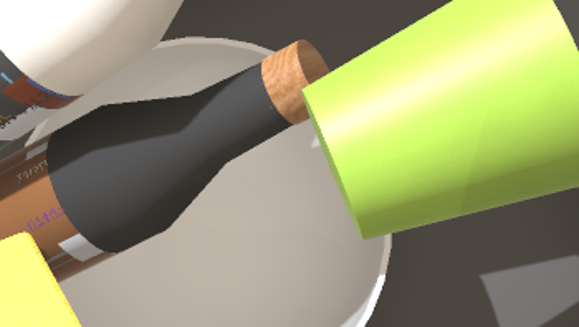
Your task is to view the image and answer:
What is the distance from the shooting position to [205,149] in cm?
57.1

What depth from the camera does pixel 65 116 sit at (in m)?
0.683

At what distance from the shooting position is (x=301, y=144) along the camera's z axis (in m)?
0.707

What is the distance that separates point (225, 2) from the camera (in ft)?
2.445

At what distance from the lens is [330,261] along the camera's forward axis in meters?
0.699

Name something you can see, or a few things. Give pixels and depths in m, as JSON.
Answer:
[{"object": "bottle", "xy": [98, 177], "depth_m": 0.571}, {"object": "cup", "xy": [462, 111], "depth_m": 0.498}]

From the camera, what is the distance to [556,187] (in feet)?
1.711
